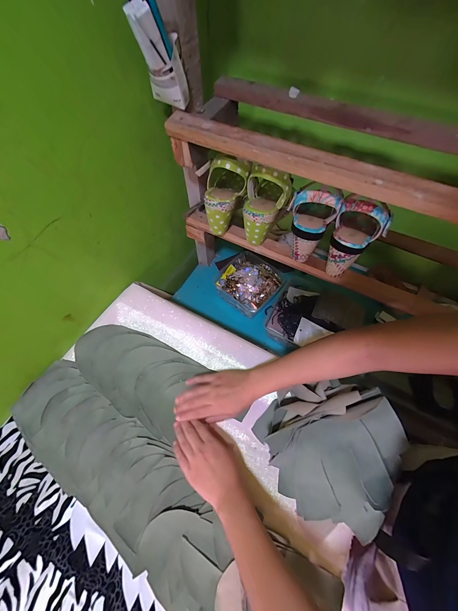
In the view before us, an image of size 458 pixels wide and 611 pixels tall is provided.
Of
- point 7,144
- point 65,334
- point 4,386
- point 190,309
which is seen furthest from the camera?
point 190,309

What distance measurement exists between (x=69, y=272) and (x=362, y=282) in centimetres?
54.1

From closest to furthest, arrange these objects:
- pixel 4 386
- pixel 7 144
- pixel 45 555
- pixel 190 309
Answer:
1. pixel 7 144
2. pixel 45 555
3. pixel 4 386
4. pixel 190 309

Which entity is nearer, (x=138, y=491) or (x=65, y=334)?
(x=138, y=491)

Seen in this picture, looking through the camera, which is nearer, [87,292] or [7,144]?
[7,144]

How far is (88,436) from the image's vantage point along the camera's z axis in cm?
43.6

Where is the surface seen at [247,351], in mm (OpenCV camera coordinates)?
(38, 95, 523)

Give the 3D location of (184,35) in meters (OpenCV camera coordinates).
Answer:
(-0.067, -0.404, 0.375)

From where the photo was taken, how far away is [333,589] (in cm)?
36.3

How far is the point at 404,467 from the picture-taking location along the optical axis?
1.480 ft

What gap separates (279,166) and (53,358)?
1.782ft

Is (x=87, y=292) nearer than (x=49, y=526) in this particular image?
No

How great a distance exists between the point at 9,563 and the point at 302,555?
42.7cm

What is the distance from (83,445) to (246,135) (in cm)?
57.1

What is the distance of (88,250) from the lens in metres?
0.47

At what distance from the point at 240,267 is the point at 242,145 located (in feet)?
1.27

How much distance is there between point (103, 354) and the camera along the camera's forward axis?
0.52 m

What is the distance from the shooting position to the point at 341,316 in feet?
2.08

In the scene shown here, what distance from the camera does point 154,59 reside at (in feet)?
1.16

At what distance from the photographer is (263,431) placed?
0.46 meters

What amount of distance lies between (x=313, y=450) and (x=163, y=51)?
64.1 centimetres

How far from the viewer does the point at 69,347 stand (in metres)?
0.53

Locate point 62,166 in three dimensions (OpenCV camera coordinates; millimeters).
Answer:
(-241, -200, 362)
